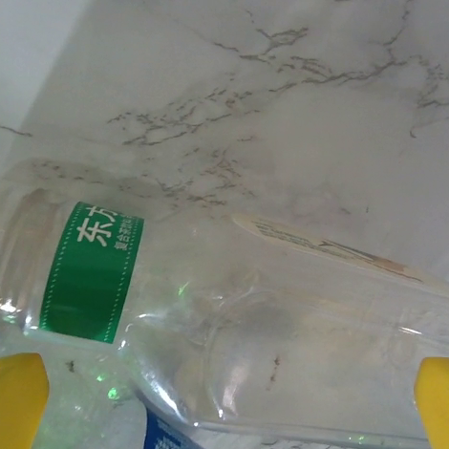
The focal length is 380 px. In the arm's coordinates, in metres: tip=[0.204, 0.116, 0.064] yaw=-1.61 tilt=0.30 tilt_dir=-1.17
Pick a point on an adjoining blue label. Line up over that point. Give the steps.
Adjoining blue label: pixel (165, 441)
Where the gripper would land: (193, 281)
Gap right in the image ≈ -0.015 m
Gap up in the image ≈ -0.044 m
Image right, in the arm's axes = (cos(yaw), sin(yaw)) = (cos(-1.61), sin(-1.61)) = (-0.039, -0.999)
Image up, in the arm's axes = (-sin(yaw), cos(yaw)) = (0.999, -0.039)
Move = gap right * image right + gap up * image up = -0.015 * (-0.039, -0.999) + (-0.044) * (0.999, -0.039) = (-0.043, 0.017) m
Target = tip + move = (0.204, 0.116) + (-0.043, 0.017) = (0.161, 0.133) m
Length of the move = sqrt((-0.043)^2 + 0.017^2) = 0.046 m
Lined up already (within 0.02 m)? 0.046 >= 0.02, so no
